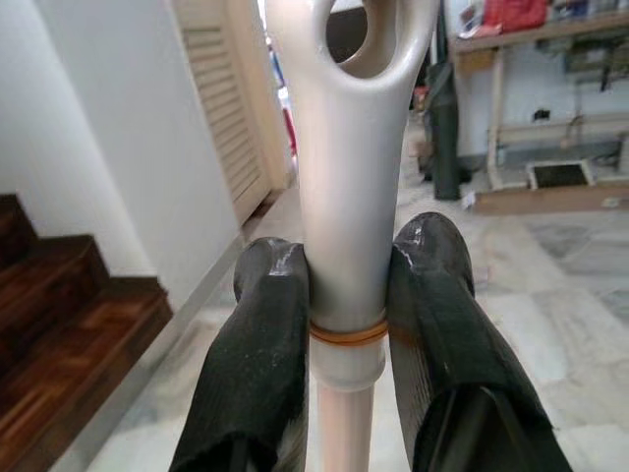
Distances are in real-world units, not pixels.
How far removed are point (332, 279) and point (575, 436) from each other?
3.419 ft

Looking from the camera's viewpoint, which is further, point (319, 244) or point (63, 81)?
point (63, 81)

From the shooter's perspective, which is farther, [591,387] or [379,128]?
[591,387]

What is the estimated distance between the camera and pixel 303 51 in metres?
0.065

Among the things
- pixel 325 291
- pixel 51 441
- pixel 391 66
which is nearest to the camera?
pixel 391 66

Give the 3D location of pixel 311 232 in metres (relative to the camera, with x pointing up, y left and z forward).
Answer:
(0.000, 0.001, 0.086)

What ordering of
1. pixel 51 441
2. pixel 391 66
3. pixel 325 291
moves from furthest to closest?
1. pixel 51 441
2. pixel 325 291
3. pixel 391 66

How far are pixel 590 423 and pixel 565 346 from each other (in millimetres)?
211

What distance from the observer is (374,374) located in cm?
11.3

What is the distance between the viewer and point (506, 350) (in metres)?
0.073

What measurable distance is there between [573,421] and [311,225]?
1.068 m

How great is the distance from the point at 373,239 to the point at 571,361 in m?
1.159

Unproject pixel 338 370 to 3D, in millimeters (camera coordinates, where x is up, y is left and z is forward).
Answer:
(-36, -6, 104)

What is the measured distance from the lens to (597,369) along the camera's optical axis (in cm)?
97.5

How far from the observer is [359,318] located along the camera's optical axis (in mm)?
94

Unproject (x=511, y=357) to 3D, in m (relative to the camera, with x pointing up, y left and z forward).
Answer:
(-0.023, -0.035, 0.072)

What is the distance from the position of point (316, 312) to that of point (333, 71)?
54 mm

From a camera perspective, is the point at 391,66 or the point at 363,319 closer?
the point at 391,66

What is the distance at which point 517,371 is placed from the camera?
71 millimetres

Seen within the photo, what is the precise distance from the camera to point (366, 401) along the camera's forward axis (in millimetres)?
124

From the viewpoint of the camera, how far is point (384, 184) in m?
0.083

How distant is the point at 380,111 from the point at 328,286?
0.129 ft

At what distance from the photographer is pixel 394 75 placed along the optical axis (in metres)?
0.069
